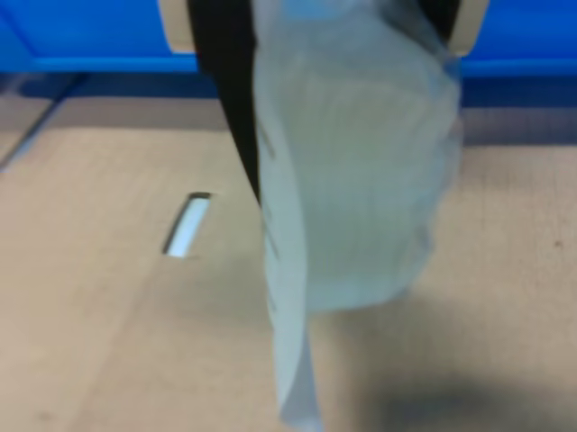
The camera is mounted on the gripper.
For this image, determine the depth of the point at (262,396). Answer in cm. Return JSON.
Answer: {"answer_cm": 13.3}
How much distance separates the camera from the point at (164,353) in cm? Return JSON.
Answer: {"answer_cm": 14.6}
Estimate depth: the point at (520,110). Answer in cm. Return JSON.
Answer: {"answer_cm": 19.4}
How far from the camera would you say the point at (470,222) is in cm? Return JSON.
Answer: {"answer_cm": 16.2}
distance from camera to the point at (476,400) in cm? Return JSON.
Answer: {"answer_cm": 12.5}
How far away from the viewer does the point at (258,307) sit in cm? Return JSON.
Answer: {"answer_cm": 15.1}
